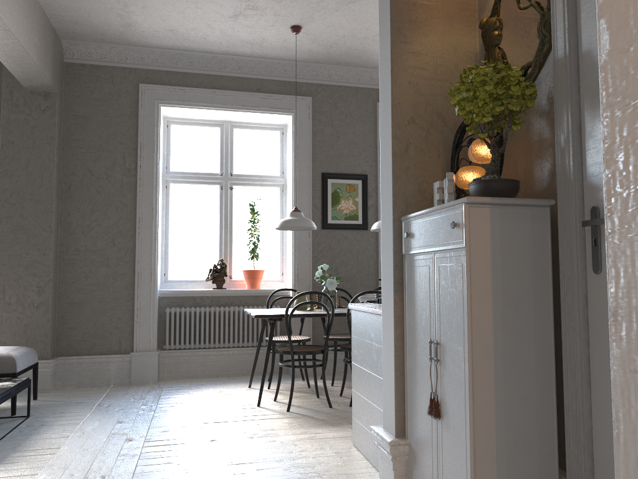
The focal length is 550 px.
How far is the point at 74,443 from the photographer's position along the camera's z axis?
3.41 metres

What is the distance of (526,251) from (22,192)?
187 inches

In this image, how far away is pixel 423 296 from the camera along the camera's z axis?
2315mm

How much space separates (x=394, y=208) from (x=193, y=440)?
6.70 ft

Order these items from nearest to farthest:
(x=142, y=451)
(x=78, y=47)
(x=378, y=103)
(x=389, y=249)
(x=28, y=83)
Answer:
(x=389, y=249) → (x=142, y=451) → (x=28, y=83) → (x=78, y=47) → (x=378, y=103)

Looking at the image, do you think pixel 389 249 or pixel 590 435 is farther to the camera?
pixel 389 249

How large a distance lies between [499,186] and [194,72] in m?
4.51

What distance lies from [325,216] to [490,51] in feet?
11.6

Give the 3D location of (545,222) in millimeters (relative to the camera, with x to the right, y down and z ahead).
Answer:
(740, -60, 2016)

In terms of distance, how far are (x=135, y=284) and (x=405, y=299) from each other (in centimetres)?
370

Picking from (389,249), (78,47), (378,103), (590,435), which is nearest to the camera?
(590,435)

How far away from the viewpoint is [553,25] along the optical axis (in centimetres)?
206

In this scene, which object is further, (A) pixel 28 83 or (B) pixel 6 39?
(A) pixel 28 83

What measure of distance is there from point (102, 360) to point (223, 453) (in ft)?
8.60

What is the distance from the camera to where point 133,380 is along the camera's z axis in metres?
5.31

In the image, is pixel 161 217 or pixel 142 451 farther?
pixel 161 217

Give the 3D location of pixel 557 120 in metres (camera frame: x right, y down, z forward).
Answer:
(0.79, -0.44, 2.03)

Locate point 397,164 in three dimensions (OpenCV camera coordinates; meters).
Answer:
(0.26, -0.35, 2.58)

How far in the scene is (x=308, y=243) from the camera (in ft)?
19.2

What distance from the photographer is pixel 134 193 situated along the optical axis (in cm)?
549

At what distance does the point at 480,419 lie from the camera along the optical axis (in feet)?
6.22

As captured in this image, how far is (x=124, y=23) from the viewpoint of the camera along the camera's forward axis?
4.95 meters

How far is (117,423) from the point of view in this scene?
389 centimetres
